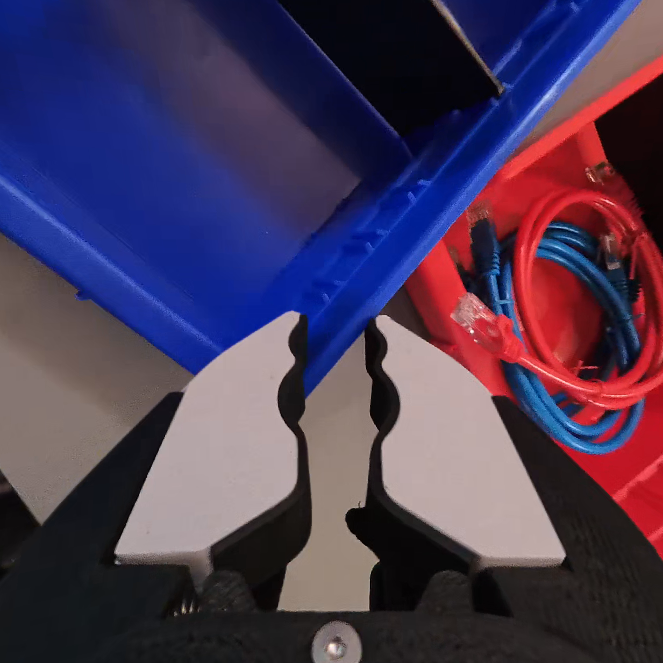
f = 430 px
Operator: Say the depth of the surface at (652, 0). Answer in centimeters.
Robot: 25.7 centimeters
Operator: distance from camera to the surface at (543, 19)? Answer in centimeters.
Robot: 18.8 centimeters
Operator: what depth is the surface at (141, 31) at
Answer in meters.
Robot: 0.175 meters
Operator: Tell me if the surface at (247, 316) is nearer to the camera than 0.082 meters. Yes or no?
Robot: No
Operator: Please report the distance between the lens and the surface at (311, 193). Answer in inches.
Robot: 8.1 inches
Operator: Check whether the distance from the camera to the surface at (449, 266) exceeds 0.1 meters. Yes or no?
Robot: Yes
